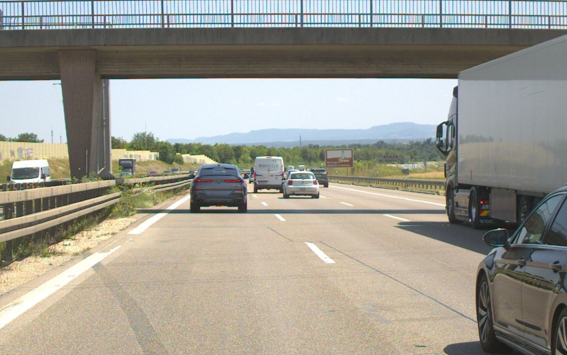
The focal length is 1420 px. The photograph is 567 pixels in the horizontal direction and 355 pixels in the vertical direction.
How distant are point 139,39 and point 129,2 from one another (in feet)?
4.31

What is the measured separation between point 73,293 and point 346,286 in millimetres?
3693

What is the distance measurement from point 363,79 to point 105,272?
3162cm

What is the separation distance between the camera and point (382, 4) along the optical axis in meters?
48.7

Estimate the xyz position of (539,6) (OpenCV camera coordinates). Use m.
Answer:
(8.78, -5.81, 48.90)

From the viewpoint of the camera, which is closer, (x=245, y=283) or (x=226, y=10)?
(x=245, y=283)

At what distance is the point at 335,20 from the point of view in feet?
175

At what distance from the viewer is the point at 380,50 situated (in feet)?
163

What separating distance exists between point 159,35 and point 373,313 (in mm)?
34002

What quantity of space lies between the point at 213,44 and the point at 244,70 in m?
1.72

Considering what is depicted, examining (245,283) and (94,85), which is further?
(94,85)

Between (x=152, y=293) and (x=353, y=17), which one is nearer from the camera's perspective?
(x=152, y=293)

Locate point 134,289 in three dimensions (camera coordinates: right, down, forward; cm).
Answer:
(-195, 144, 1843)

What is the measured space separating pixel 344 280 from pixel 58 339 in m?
7.52

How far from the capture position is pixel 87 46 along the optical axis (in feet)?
159

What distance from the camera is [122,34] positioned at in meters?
48.4

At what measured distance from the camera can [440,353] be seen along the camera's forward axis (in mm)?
11988

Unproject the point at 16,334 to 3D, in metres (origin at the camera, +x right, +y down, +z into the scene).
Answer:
(-2.49, 1.46, 13.17)

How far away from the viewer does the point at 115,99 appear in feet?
192

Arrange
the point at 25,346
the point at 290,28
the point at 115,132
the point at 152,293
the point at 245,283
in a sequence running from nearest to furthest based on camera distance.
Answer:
the point at 25,346
the point at 152,293
the point at 245,283
the point at 290,28
the point at 115,132

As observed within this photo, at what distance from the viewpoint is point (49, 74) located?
163 feet

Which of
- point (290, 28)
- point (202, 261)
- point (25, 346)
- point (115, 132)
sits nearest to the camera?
point (25, 346)

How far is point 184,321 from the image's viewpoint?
1450 centimetres
